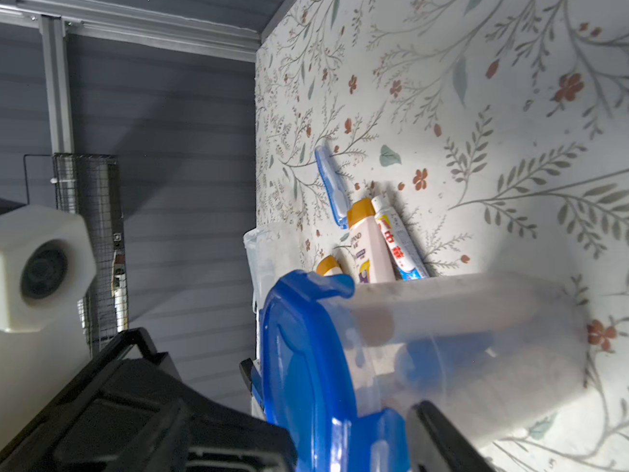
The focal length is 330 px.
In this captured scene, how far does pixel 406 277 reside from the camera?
0.266m

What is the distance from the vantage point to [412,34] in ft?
0.868

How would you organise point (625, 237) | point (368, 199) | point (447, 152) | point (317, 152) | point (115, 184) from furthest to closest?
point (115, 184) > point (317, 152) > point (368, 199) > point (447, 152) > point (625, 237)

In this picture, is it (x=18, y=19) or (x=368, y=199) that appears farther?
(x=18, y=19)

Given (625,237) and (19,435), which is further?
(625,237)

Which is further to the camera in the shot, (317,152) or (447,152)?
(317,152)

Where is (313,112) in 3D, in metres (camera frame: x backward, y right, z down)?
(-0.438, -0.003, -0.155)

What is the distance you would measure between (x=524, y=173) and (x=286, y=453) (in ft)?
0.602

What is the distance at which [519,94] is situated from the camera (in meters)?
0.190

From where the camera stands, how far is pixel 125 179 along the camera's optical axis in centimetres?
66.6

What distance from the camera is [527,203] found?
190 mm

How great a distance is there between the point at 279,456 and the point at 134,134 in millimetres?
708

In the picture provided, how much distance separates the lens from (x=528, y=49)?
7.26 inches

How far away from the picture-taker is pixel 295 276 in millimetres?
132

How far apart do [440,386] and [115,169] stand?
22.63 inches

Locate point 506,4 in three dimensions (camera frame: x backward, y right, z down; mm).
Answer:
(-194, 112, -126)

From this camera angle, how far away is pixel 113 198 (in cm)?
52.7

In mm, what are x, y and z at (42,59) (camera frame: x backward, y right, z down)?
(-578, -504, -304)

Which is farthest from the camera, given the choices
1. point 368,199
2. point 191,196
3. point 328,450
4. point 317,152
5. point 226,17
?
point 191,196

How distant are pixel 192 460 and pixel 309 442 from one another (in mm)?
43

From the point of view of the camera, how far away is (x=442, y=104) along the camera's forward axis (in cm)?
24.1

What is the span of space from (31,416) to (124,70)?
27.29 inches

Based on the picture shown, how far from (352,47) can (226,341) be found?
68.8 cm
